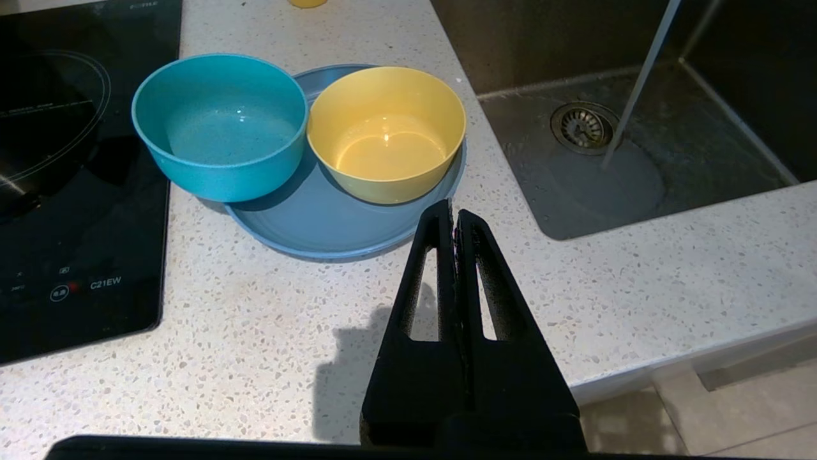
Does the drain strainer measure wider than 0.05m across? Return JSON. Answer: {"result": true}
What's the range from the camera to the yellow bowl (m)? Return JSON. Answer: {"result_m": 0.363}
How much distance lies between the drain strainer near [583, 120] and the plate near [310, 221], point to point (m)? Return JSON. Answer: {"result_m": 0.520}
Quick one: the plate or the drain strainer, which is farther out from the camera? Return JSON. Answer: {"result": "drain strainer"}
